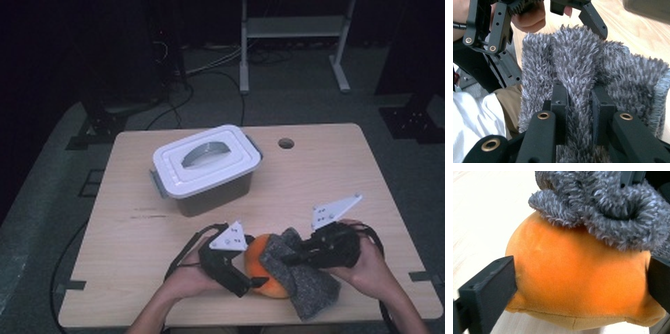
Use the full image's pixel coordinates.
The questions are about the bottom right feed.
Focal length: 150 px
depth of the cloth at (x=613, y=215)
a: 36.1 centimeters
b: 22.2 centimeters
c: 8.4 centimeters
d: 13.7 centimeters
c
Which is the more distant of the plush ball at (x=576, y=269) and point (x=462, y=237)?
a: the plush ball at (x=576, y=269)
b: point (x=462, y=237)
b
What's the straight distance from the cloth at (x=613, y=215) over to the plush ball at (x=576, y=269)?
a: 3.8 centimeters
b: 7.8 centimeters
a
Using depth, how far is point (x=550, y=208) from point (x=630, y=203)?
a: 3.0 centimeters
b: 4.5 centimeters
b
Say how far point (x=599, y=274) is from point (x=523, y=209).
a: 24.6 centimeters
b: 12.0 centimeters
a
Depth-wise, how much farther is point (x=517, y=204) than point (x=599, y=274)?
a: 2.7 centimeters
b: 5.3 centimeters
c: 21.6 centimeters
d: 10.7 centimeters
c
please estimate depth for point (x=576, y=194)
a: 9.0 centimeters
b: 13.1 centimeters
a
